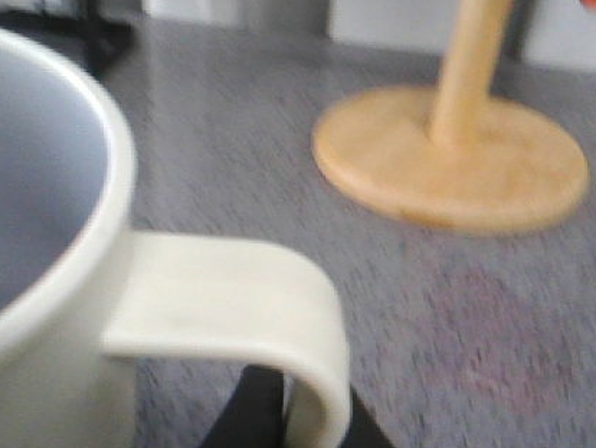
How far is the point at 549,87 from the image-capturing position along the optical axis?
451mm

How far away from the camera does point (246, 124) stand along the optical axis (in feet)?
1.254

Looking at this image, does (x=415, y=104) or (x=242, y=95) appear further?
(x=242, y=95)

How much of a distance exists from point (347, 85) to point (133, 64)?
0.438 ft

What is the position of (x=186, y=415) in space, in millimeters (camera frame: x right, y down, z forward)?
(-33, 57, 208)

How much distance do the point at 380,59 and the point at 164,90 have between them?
151mm

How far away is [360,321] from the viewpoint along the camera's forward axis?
24.9 centimetres

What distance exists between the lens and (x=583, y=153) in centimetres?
37.4

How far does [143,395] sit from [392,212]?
0.141 metres

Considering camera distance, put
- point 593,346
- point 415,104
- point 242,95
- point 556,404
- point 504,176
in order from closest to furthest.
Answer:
point 556,404
point 593,346
point 504,176
point 415,104
point 242,95

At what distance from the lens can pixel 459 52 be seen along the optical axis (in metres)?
0.324

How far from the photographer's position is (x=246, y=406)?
9.5 centimetres

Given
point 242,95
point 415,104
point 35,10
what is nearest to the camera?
point 415,104

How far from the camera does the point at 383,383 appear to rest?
22.5cm

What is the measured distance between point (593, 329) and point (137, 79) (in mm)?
290

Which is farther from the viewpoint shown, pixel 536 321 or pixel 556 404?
pixel 536 321

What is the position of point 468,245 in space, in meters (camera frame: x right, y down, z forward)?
(0.070, 0.009, 0.294)

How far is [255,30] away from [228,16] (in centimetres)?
2.2

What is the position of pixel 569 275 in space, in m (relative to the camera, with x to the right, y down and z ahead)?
(0.107, 0.020, 0.281)

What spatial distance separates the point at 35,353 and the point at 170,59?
41.3 centimetres

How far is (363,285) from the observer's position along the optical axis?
0.267 metres

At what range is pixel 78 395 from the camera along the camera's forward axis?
0.071 metres

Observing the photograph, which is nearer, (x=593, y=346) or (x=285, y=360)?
(x=285, y=360)
